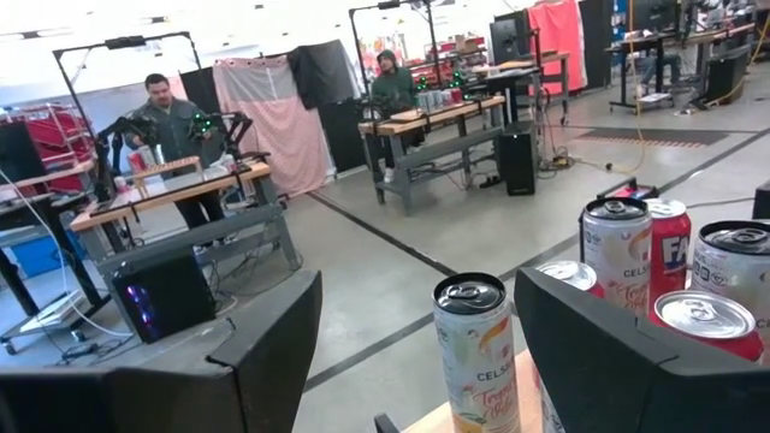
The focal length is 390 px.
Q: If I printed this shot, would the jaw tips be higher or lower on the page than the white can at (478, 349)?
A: higher
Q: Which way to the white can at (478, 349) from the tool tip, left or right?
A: right
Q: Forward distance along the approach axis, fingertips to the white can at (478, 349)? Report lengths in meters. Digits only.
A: 0.130
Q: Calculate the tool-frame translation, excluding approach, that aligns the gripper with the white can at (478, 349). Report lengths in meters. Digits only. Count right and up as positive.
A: (0.053, -0.124)
